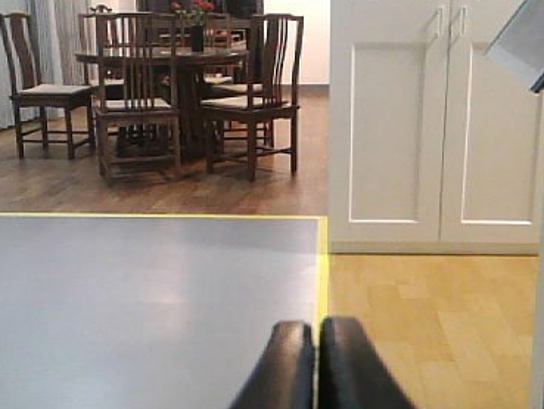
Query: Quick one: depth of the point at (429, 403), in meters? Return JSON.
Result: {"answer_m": 2.007}
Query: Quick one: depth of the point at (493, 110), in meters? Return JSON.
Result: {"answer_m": 3.061}
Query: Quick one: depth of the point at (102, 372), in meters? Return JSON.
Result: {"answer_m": 2.235}
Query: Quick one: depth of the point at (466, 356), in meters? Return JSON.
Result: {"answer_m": 2.262}
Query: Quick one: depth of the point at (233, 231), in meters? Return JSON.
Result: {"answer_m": 3.612}
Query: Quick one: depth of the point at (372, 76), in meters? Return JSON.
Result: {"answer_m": 3.124}
